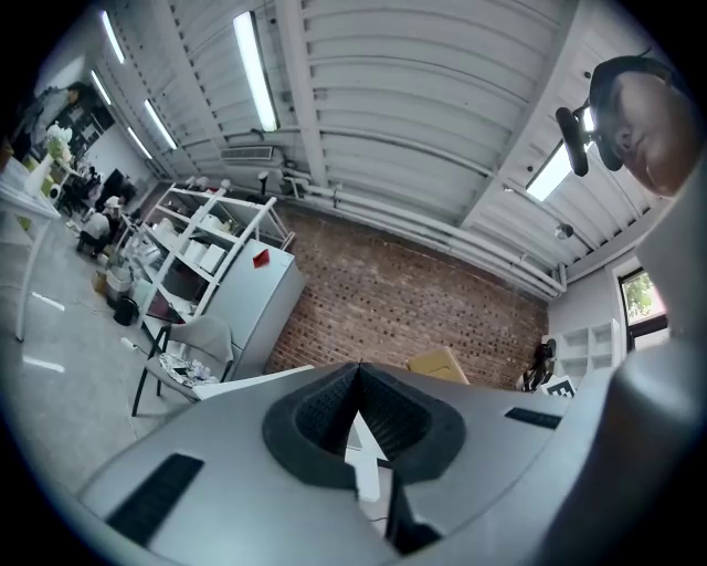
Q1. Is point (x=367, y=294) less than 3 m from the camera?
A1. Yes.

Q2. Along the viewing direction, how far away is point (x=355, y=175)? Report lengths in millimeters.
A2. 2068 mm.

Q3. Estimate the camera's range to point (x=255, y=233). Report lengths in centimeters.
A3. 154 cm.

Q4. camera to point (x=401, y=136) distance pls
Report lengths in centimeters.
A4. 139 cm.

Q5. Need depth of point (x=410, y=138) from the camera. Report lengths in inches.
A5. 54 in.

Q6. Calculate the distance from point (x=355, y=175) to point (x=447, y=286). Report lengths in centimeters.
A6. 193 cm.

